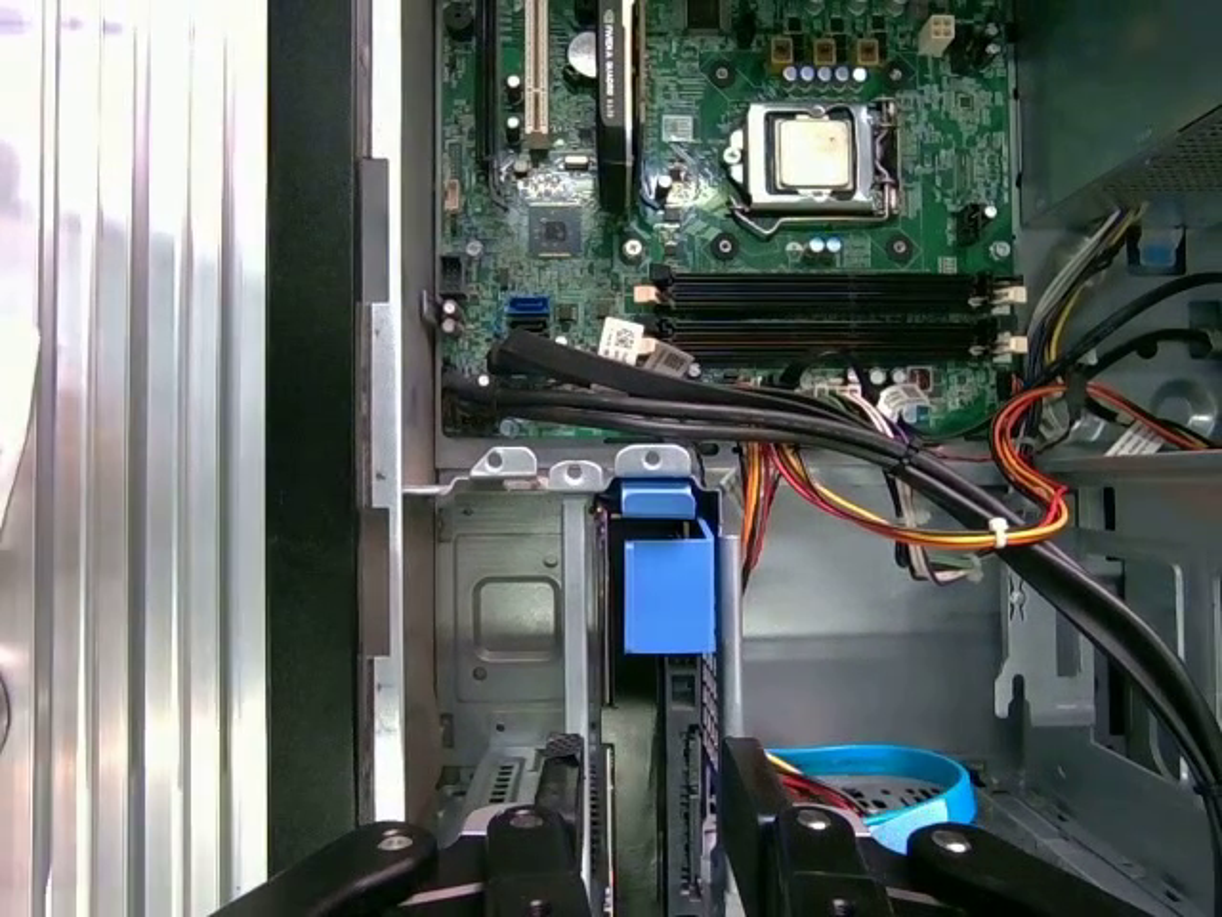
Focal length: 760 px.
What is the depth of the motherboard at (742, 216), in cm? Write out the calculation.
True span ≈ 24.4 cm
Endpoints: (440, 216), (1012, 216)
Span in pixels = 1012 - 440 = 572 px
Distance from the camera = focal length · true span / span in pixels = 760 · 24.4 / 572 = 32.4 cm
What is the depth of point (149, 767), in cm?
32.5
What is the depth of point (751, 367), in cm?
31.2
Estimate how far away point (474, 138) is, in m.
0.314
